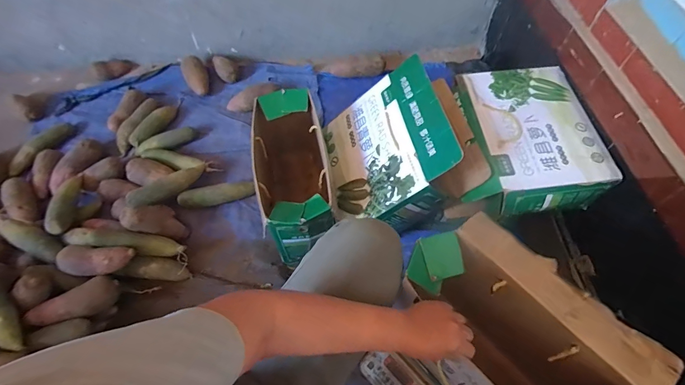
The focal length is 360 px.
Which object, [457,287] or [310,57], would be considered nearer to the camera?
[457,287]

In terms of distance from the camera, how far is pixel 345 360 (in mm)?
505

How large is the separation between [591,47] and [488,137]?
0.930 feet

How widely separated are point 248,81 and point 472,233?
0.945 m

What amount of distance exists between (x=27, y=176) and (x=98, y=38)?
48.5 centimetres

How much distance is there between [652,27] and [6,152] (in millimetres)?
1501

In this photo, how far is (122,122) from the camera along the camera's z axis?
3.431 feet

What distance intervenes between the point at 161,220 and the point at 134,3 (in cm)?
71.7

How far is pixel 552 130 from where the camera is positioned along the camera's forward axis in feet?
2.680

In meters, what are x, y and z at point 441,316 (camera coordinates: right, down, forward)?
(0.138, 0.172, 0.497)

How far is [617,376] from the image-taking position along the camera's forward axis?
496mm

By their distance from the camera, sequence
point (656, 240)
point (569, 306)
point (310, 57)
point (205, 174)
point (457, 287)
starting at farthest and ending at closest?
1. point (310, 57)
2. point (205, 174)
3. point (656, 240)
4. point (457, 287)
5. point (569, 306)

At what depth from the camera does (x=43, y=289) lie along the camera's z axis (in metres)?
0.701

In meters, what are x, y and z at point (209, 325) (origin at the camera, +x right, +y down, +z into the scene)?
(-0.102, 0.102, 0.275)

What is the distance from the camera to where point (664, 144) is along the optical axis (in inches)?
25.25

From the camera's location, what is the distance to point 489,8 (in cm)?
122.7

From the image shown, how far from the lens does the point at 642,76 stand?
69.7 cm

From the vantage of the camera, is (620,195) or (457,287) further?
(620,195)

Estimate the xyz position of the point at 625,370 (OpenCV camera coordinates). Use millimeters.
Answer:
(391, 246, 495)

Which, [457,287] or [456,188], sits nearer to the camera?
[457,287]

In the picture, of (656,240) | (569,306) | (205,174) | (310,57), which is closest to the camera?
(569,306)

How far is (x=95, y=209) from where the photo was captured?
2.932ft

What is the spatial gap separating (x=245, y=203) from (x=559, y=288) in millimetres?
748
